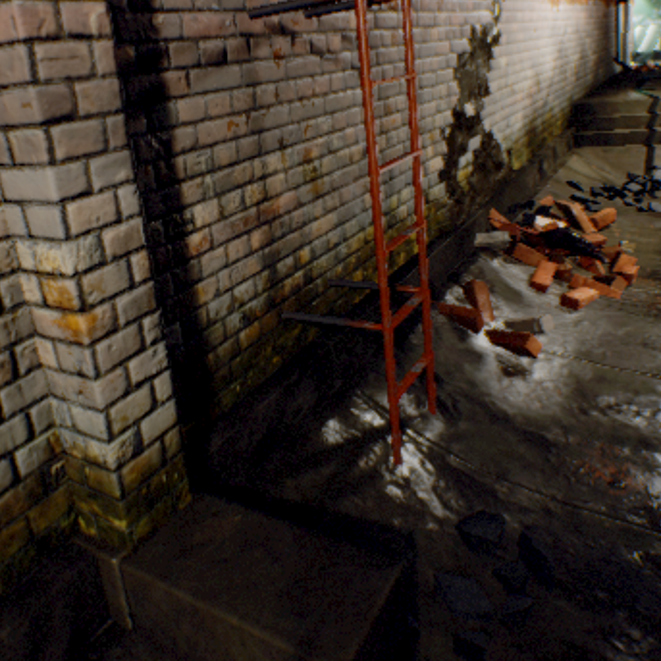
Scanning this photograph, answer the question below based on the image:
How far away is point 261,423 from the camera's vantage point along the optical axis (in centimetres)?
248

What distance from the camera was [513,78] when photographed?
19.1 ft

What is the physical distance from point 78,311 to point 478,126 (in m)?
4.23

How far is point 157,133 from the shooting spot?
1886mm

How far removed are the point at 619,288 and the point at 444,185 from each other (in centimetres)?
144

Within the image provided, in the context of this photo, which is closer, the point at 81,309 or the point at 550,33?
the point at 81,309

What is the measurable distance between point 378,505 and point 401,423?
0.51 meters

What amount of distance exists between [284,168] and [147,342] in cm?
119

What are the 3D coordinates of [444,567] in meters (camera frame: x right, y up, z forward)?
(0.38, -0.81, 2.39)

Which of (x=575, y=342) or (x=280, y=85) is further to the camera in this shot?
(x=575, y=342)

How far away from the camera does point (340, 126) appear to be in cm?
297

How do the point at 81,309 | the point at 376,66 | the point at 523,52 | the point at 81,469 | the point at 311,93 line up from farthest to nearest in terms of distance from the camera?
1. the point at 523,52
2. the point at 376,66
3. the point at 311,93
4. the point at 81,469
5. the point at 81,309

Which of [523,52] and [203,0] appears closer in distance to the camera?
[203,0]

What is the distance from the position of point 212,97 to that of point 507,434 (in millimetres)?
2047

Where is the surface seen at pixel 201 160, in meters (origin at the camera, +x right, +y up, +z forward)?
(-0.46, 0.61, 2.10)

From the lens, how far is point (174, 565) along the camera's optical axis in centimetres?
173

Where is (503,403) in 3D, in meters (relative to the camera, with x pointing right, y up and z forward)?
(0.84, -0.33, 3.31)

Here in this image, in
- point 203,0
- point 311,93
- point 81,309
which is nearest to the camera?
point 81,309

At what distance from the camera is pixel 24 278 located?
5.02 feet

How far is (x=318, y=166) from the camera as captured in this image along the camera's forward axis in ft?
9.31

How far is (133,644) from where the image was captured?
181 cm

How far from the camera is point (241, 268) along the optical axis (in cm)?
241

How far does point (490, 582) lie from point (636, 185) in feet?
19.8
